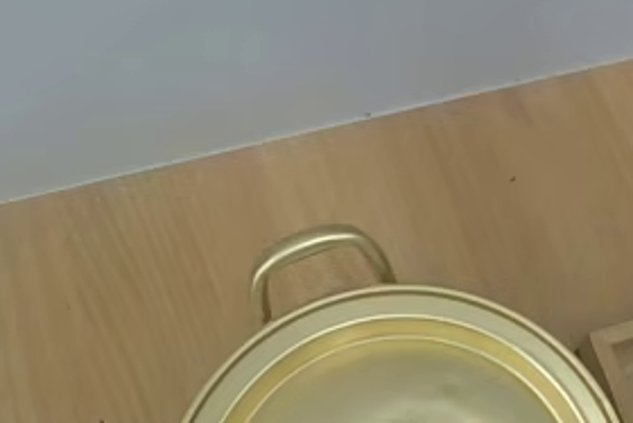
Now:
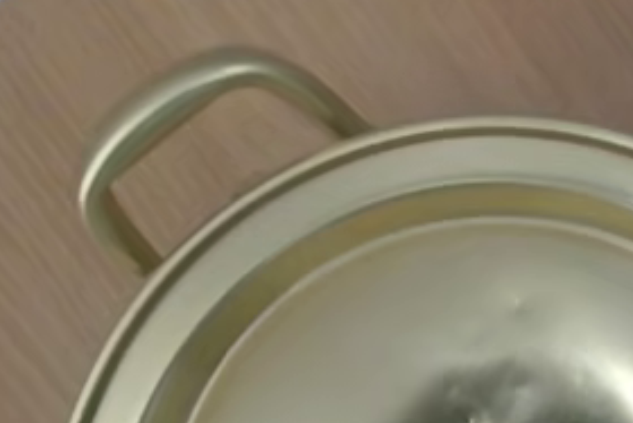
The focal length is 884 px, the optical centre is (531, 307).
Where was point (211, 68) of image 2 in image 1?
[337, 232]
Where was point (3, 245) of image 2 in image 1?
[134, 299]
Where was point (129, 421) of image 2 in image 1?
[237, 391]
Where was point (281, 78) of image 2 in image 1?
[369, 246]
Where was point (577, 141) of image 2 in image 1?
[499, 314]
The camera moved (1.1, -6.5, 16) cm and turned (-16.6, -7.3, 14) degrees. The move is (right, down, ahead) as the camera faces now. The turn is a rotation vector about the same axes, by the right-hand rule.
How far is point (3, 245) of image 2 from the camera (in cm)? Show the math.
In image 1: (134, 299)
Lens distortion: too large to triangulate
Depth by eye ≈ 24.8 cm
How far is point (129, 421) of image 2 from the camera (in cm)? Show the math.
In image 1: (237, 391)
Lens distortion: small
Corrected for the turn = (237, 391) rotated by (16.6, 7.3, -14) degrees = (353, 190)
Disparity in y = 190 − 421 = -231 px
Pixels from centre = 190 − 307 = -117 px
Depth = (focal length × move down − pixels from centre × move ahead) / disparity = (884 × (-6.5) − (-117) × 16) / (-231) = (-5746 − (-1872)) / (-231) = -3874 / (-231) = 16.8 cm
